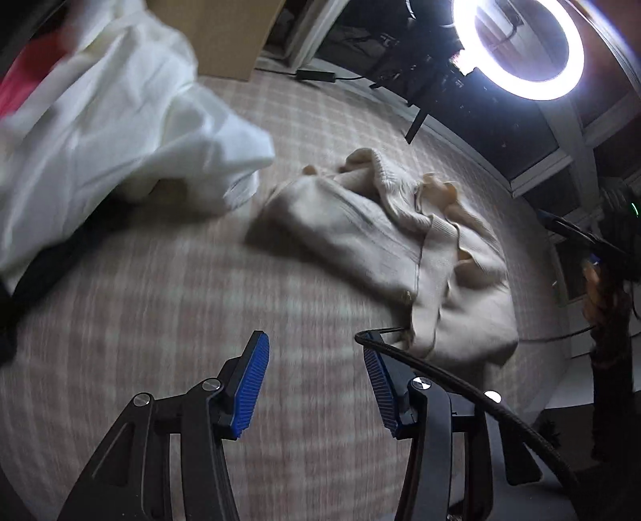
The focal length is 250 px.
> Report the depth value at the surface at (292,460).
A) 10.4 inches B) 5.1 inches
B)
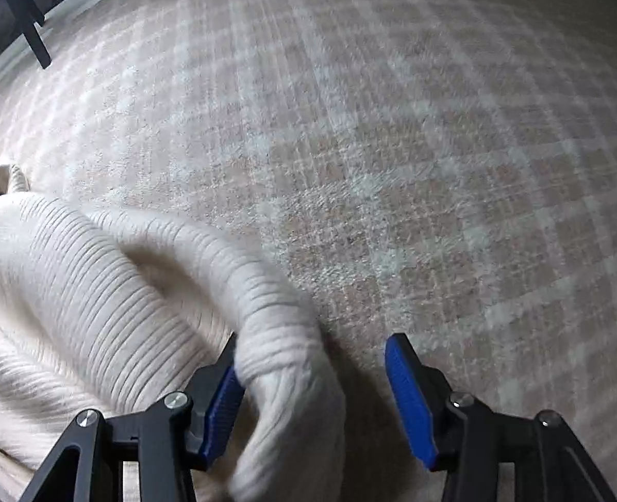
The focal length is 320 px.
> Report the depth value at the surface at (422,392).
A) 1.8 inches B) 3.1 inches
B)
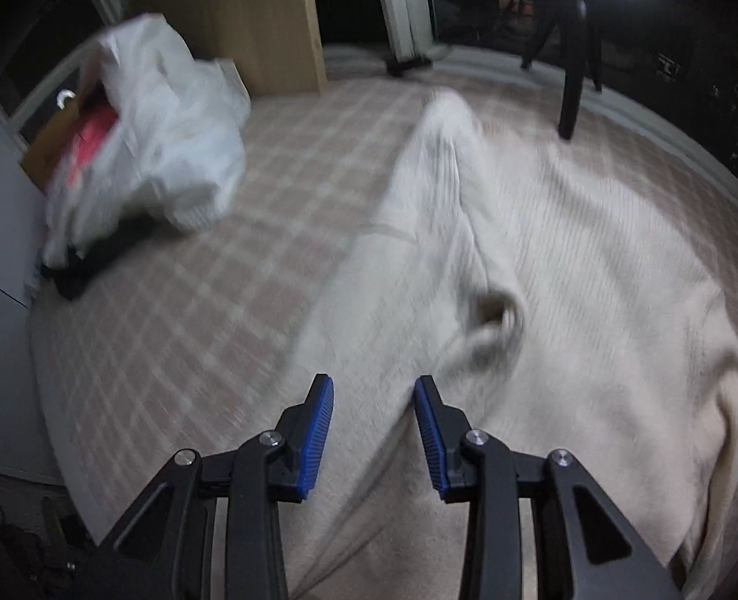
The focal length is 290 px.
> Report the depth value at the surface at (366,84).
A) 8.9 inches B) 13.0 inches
B)
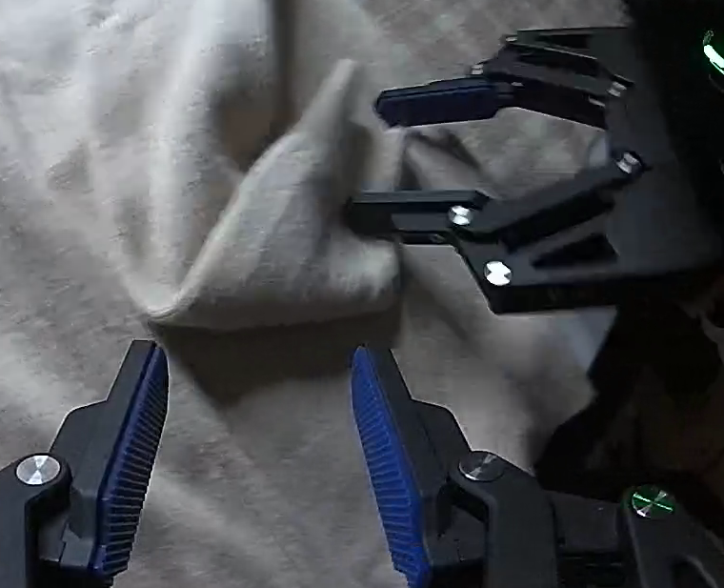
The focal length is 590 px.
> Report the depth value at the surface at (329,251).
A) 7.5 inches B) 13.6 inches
A)
